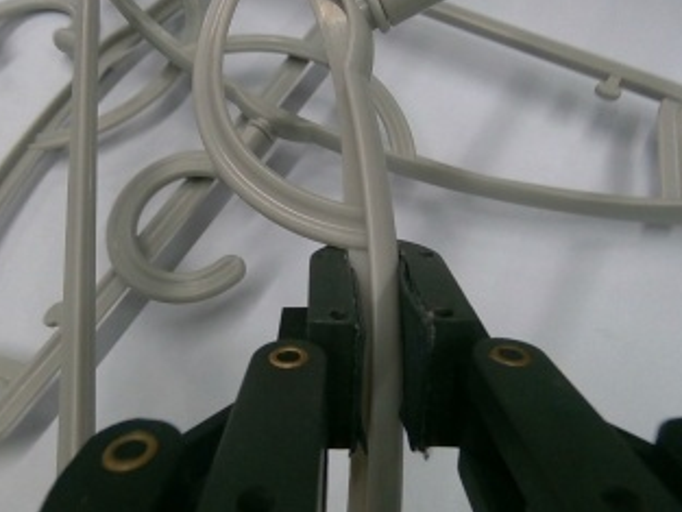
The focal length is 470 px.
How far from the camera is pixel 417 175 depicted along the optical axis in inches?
7.59

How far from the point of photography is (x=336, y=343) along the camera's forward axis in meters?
0.08

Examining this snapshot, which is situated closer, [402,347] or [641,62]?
[402,347]

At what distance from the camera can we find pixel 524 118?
22.0 centimetres

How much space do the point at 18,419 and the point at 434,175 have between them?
0.18m

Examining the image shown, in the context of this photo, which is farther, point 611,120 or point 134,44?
point 134,44

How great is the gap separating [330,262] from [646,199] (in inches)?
5.88

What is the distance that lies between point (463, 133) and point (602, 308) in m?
0.09

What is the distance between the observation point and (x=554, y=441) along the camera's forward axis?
0.177 feet

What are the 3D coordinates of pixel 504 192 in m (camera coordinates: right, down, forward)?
(0.064, -0.025, 0.188)

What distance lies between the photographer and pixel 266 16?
0.26m

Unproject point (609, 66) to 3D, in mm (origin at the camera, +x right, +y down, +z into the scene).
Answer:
(116, -82, 208)

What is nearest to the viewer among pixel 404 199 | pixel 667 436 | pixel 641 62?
pixel 667 436

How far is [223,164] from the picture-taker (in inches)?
4.46

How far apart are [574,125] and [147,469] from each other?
0.22m

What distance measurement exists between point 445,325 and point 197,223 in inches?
5.94

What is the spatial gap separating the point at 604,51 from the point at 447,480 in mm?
214

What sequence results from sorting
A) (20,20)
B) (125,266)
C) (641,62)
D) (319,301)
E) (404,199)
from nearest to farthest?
1. (319,301)
2. (125,266)
3. (404,199)
4. (641,62)
5. (20,20)

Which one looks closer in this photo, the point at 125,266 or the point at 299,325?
the point at 299,325

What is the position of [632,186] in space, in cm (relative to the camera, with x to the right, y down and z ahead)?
(12.2, -2.9, 20.2)

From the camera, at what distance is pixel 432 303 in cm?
8.0

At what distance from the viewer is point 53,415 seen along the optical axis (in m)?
0.17

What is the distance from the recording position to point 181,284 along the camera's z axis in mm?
169
